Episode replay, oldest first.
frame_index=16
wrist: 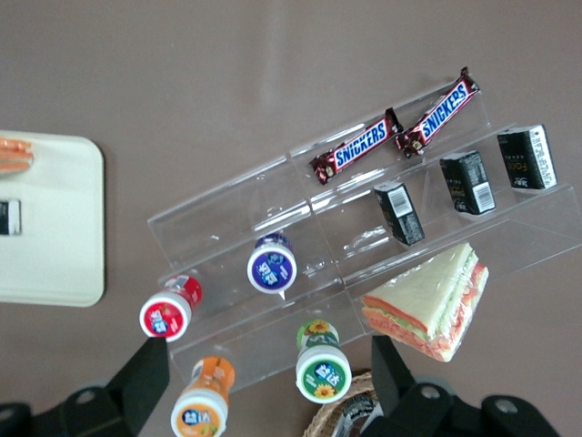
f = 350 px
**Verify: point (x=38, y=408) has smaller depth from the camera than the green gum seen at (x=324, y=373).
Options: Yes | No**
No

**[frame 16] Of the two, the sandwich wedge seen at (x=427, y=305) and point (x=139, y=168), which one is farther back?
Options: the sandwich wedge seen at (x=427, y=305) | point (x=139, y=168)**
point (x=139, y=168)

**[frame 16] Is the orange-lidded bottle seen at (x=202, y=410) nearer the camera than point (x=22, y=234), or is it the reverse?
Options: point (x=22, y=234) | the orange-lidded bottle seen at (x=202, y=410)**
the orange-lidded bottle seen at (x=202, y=410)

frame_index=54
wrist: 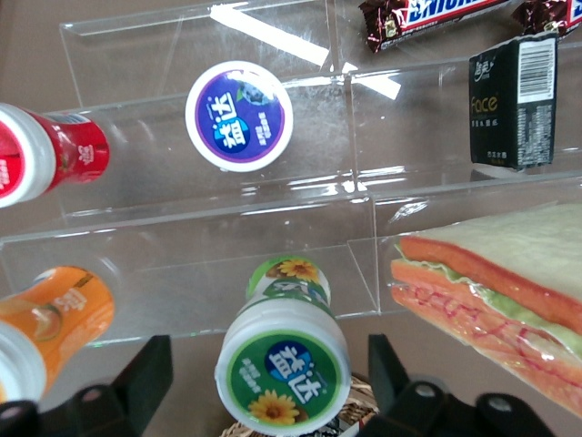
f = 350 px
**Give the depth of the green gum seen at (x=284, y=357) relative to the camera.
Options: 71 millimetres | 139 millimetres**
139 millimetres

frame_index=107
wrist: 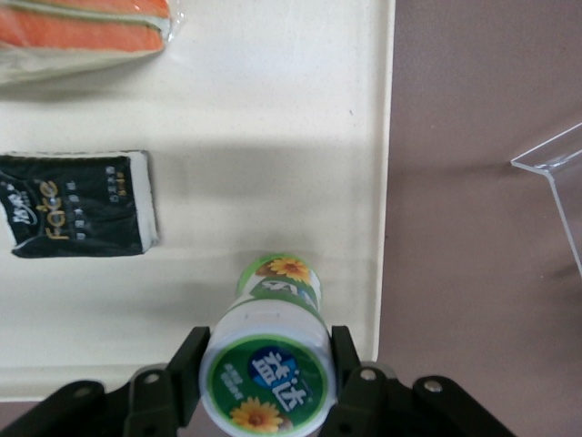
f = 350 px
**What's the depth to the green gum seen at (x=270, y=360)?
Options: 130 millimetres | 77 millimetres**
130 millimetres

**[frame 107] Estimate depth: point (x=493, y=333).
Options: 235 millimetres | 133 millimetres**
235 millimetres

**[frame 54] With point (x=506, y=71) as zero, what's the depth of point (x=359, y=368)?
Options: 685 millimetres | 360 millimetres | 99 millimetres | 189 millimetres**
189 millimetres

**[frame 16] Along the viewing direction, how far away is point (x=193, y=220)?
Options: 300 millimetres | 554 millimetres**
554 millimetres

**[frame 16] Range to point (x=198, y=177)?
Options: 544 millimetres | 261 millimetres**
544 millimetres

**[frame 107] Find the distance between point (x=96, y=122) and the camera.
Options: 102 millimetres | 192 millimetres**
192 millimetres

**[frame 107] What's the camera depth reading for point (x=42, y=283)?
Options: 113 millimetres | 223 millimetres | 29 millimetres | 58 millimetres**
223 millimetres

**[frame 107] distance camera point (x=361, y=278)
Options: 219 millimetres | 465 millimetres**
219 millimetres

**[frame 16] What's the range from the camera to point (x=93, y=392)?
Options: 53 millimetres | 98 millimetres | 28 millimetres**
98 millimetres

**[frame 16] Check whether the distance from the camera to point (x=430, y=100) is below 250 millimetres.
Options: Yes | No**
No

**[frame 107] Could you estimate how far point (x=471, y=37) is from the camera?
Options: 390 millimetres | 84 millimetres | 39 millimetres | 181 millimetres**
181 millimetres

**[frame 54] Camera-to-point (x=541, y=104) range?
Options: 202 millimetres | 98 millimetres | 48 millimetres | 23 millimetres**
202 millimetres

